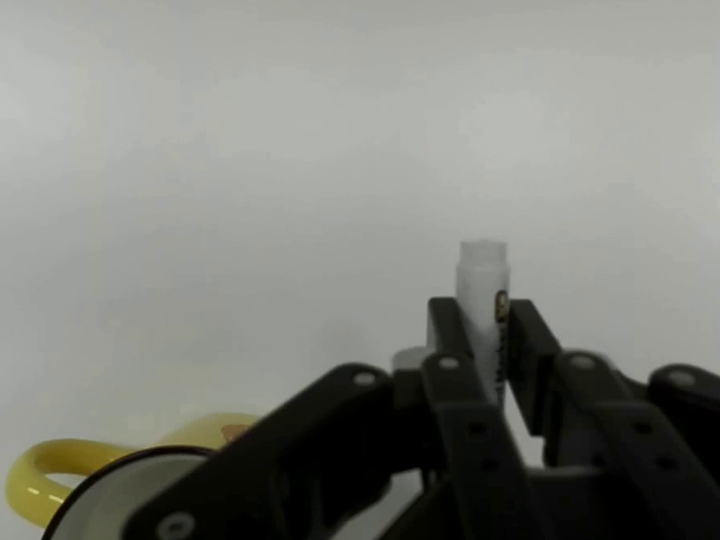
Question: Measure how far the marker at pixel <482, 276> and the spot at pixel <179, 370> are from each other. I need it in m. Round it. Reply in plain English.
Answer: Between the marker at pixel <482, 276> and the spot at pixel <179, 370>, the distance is 0.17 m.

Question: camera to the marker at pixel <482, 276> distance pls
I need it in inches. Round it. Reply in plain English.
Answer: From the viewpoint of this photo, the marker at pixel <482, 276> is 6 in away.

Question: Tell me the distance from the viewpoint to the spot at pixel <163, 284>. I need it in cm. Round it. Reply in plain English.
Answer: Seen from the camera, the spot at pixel <163, 284> lies at a depth of 28 cm.

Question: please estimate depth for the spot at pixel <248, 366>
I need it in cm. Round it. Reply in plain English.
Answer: The spot at pixel <248, 366> has a depth from the camera of 28 cm.

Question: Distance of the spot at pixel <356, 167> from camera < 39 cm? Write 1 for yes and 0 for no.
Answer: 1

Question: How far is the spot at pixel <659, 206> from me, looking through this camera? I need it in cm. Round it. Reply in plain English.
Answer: The spot at pixel <659, 206> appears at a camera distance of 28 cm.

